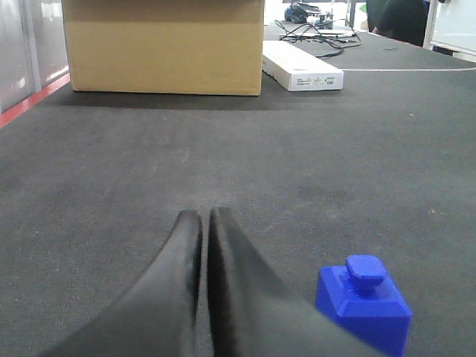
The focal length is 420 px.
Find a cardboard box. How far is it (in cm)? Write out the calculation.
Location: (185, 40)
Edge pixels: (66, 38), (262, 41)
Span in the image = √((262 - 66)² + (41 - 38)²) = 196 px
Actual span ≈ 43.7 cm
Depth = focal length · actual span / span in the image = 420 · 43.7 / 196 = 93.6 cm
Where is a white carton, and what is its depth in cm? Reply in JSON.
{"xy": [297, 70], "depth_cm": 104.9}
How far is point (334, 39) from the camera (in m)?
1.95
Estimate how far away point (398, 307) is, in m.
0.25
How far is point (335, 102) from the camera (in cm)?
94.3
